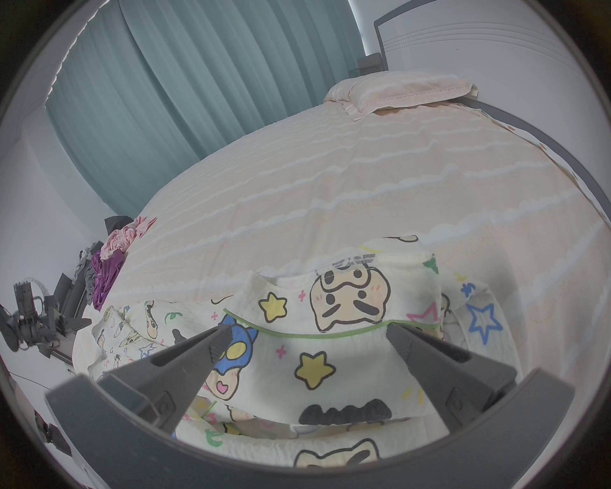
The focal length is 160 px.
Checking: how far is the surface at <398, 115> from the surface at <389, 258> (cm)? 43.7 cm
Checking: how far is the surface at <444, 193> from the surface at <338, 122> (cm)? 38.4 cm
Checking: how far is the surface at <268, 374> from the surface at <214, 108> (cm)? 158.8 cm
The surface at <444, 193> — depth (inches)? 5.4 in
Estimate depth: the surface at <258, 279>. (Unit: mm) 143 mm
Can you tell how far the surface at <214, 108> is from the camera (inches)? 37.6 in
